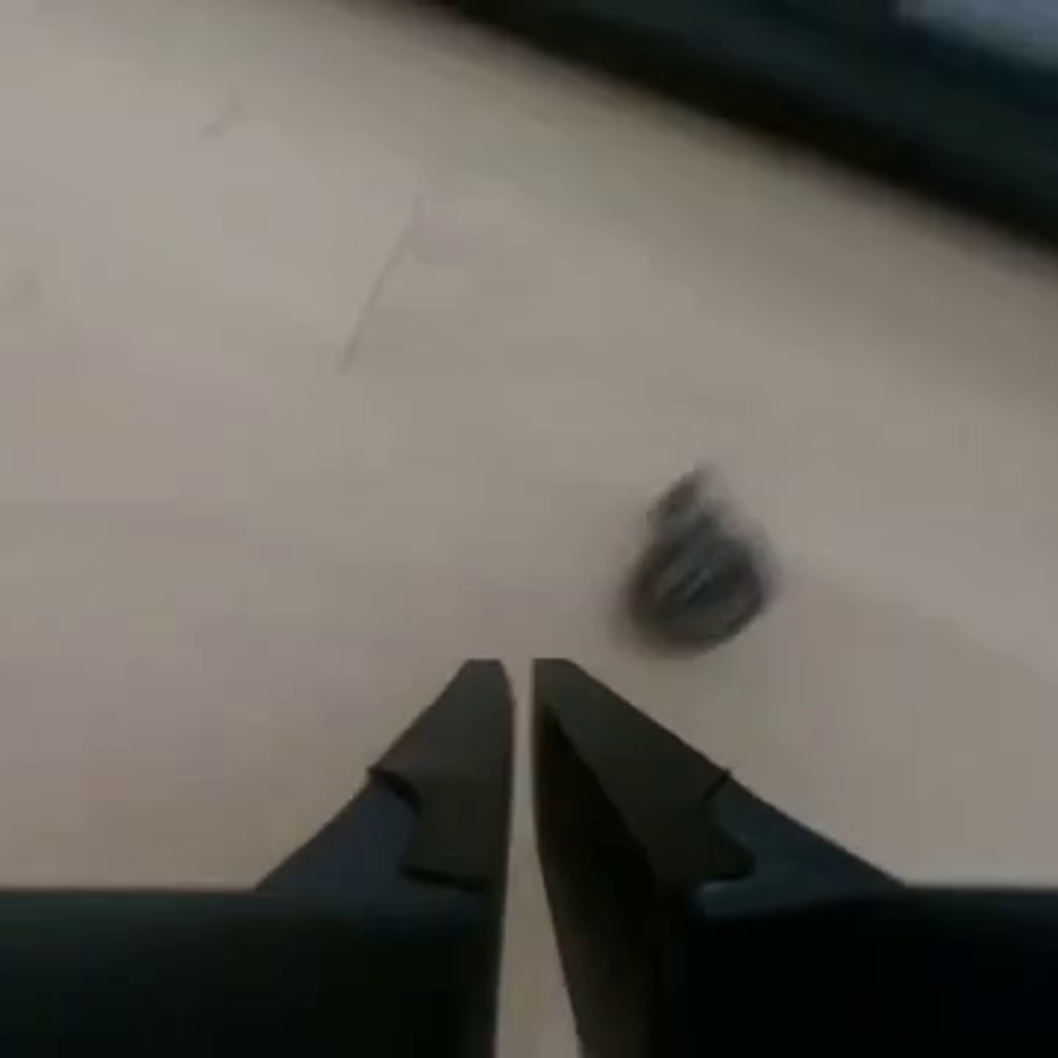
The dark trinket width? The span of the dark trinket from edge to edge is 24 mm.
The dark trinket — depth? The z-distance from the camera to the dark trinket is 152 mm.
